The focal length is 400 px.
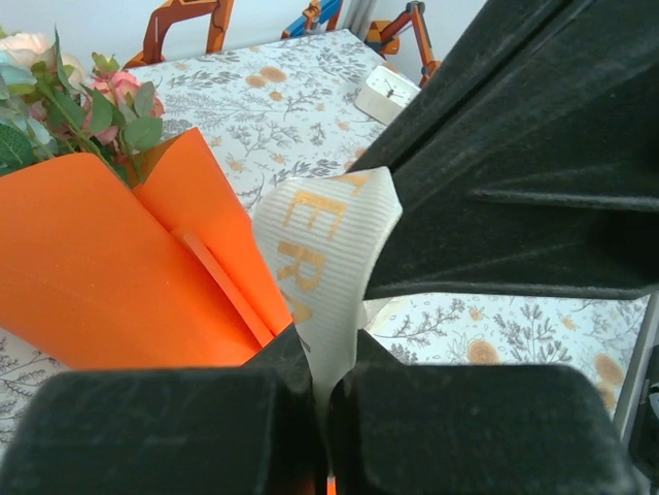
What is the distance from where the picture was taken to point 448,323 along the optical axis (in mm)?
444

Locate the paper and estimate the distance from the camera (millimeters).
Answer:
(103, 268), 257 millimeters

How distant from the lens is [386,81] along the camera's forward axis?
25.40 inches

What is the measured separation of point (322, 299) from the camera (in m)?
0.074

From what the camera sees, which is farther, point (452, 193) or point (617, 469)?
point (452, 193)

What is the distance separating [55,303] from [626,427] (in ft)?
1.833

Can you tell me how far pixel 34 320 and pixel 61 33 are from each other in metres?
0.376

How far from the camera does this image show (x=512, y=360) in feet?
1.452

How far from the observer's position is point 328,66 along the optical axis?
2.251 ft

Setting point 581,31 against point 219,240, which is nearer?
point 581,31

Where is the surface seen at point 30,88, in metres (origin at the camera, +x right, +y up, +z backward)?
(-0.250, 0.136, -0.338)

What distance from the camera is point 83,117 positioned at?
363 mm

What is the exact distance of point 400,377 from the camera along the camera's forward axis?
0.109 ft

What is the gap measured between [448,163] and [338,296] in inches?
1.14

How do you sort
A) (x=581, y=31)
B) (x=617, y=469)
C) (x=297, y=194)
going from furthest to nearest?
(x=297, y=194) → (x=581, y=31) → (x=617, y=469)

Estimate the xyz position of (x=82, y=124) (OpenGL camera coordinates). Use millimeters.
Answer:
(-219, 112, -360)

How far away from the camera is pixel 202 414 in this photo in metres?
0.031

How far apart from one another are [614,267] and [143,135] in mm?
405
